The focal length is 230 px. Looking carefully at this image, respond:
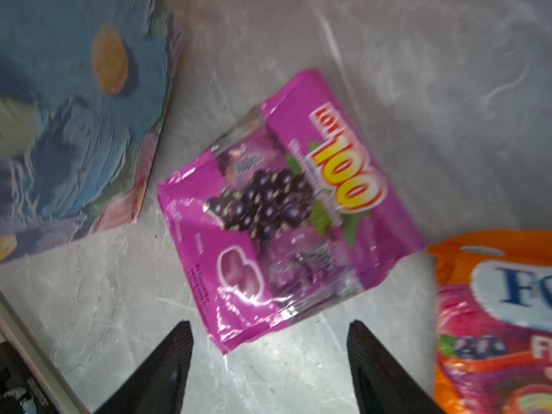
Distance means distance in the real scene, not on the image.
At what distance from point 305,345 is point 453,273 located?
4.83 inches

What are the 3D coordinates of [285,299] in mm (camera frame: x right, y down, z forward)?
(5, 54, 147)

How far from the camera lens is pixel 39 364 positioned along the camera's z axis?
0.299 m

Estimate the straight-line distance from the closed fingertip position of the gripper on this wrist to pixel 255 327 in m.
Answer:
0.064

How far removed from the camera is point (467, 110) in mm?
182

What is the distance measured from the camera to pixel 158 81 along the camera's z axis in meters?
0.212

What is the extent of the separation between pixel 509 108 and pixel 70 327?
493mm

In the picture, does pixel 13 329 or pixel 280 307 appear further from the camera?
pixel 13 329

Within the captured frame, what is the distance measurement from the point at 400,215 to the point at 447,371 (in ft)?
0.314

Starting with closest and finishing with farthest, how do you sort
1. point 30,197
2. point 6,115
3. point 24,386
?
point 6,115, point 30,197, point 24,386

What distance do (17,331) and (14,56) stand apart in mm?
400

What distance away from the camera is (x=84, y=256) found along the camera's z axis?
0.292m

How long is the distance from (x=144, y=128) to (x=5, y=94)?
11.5 centimetres

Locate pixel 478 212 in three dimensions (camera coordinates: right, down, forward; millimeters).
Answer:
(148, 3, 174)

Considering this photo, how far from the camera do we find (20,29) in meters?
0.099

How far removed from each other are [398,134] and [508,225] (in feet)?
0.315

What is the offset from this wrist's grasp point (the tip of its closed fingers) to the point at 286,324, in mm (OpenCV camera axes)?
(8, 21, 54)

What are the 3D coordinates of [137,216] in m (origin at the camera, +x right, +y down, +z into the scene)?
(-0.163, 0.011, 0.269)

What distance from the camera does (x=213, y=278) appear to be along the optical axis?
0.162 metres

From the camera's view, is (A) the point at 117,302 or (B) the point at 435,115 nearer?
(B) the point at 435,115

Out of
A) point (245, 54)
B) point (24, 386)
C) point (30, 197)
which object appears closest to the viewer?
point (30, 197)

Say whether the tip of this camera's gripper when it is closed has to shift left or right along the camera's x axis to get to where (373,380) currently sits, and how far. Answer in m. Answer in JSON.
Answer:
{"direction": "right", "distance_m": 0.034}

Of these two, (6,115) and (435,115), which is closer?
(6,115)

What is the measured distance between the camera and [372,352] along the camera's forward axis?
7.8 centimetres

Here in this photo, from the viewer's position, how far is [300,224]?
5.99 inches

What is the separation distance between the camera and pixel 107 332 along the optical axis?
0.879 feet

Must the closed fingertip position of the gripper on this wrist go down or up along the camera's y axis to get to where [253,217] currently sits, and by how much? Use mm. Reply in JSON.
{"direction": "up", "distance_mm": 42}
